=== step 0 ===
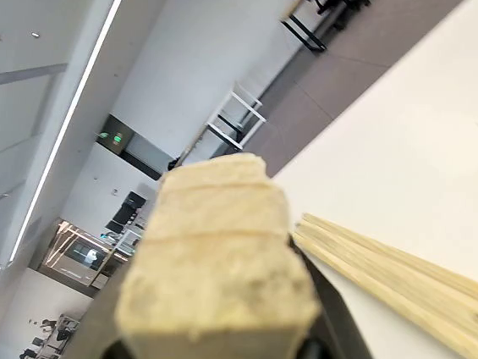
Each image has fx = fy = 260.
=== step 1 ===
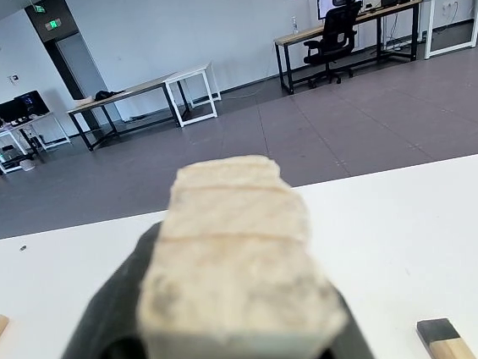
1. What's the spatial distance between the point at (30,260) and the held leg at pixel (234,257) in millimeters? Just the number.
539
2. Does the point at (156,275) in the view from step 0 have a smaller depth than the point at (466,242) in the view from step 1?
yes
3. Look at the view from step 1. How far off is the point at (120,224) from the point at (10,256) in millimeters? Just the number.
236
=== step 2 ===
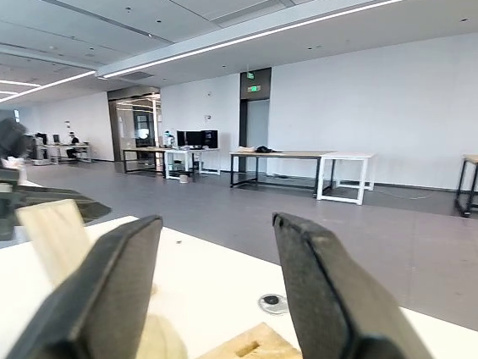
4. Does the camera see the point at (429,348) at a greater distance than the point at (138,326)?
yes
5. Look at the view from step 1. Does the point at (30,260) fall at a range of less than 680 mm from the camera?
yes
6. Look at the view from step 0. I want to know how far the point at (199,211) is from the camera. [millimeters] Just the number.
73
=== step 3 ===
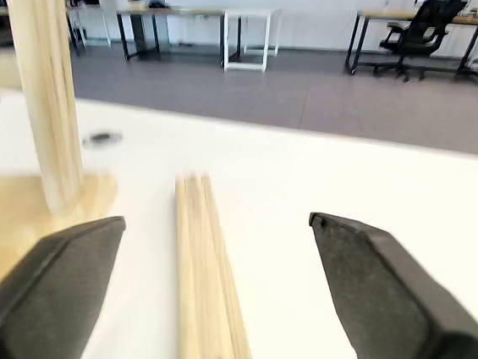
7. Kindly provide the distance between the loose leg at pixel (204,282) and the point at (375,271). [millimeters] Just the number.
131
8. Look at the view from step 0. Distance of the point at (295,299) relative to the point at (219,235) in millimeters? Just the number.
23
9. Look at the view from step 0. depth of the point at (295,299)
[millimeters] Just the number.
54
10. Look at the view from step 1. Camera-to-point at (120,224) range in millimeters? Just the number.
446
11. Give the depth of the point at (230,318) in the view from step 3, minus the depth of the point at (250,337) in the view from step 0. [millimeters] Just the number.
106
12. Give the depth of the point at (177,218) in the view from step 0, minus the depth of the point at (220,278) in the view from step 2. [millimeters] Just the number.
-376
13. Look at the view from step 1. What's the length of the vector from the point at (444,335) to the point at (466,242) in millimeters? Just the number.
109
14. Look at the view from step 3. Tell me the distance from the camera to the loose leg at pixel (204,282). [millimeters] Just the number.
172
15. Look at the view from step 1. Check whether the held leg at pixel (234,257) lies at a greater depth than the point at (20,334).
no
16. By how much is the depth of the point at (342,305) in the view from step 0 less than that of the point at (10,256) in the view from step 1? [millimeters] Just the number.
405
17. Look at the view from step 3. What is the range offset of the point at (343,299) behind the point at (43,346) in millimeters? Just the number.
24
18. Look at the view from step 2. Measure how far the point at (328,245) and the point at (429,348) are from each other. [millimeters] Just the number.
365
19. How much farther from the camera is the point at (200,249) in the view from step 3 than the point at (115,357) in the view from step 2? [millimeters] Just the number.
131
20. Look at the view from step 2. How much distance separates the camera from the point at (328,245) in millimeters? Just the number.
70
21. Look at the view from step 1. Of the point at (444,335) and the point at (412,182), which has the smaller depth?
point at (444,335)
